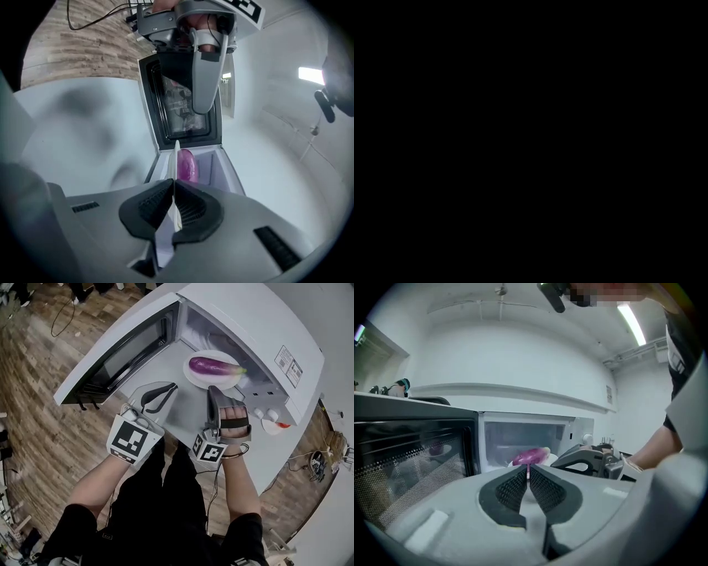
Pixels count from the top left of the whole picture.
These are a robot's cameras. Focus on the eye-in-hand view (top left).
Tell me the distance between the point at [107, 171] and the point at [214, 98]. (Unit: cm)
My estimate is 32.8 centimetres.
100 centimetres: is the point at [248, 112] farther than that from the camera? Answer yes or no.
Yes.
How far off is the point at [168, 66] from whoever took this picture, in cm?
Depth: 10.8 centimetres.
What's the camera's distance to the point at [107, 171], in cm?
Depth: 13.1 centimetres.
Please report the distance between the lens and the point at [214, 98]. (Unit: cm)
Maybe 22.6 centimetres.
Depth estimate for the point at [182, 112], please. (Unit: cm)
That's 27.7 centimetres.
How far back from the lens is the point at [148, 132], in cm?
The camera is 28.8 centimetres from the point at [148, 132].
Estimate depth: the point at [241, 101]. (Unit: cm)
Somewhere near 183.3 centimetres.
